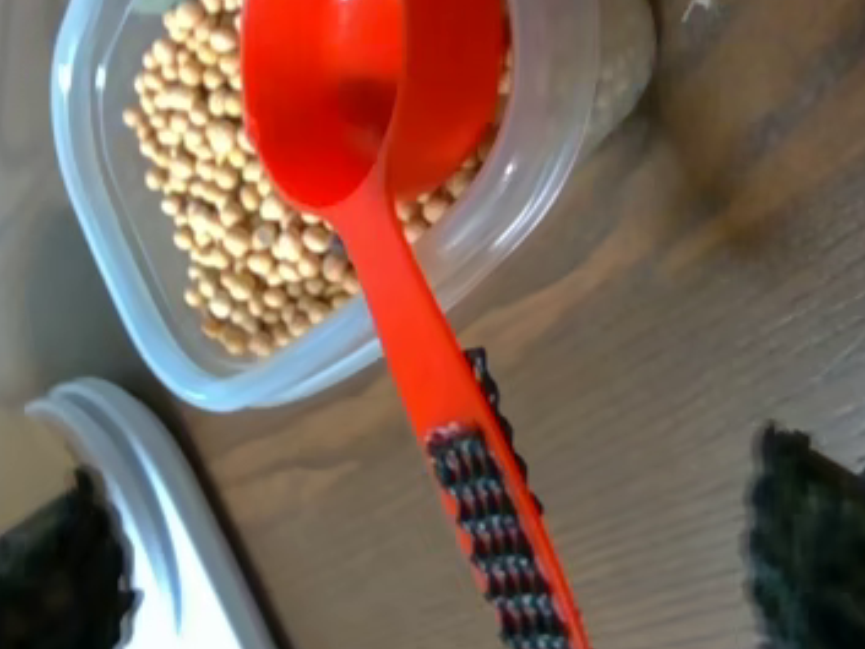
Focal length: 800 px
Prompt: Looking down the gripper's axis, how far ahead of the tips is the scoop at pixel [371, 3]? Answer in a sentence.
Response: Ignoring sideways offset, the scoop at pixel [371, 3] is ahead of the fingertips along the tool axis by 4.1in.

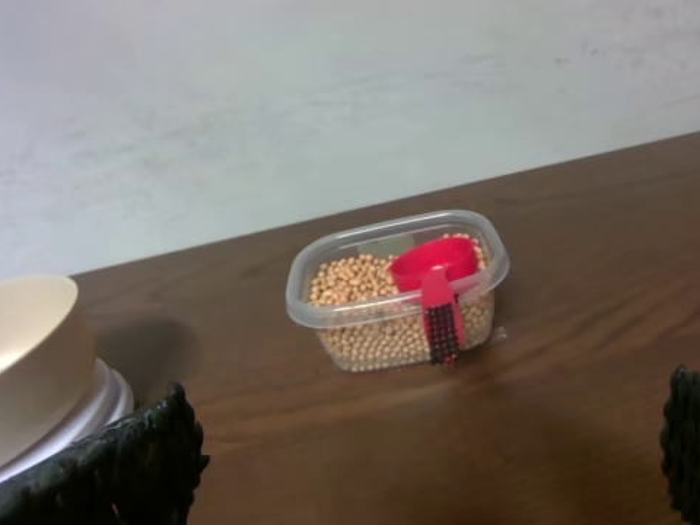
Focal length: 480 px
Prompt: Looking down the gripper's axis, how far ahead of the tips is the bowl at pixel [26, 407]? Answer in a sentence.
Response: Ignoring sideways offset, the bowl at pixel [26, 407] is ahead of the fingertips along the tool axis by 5.5in.

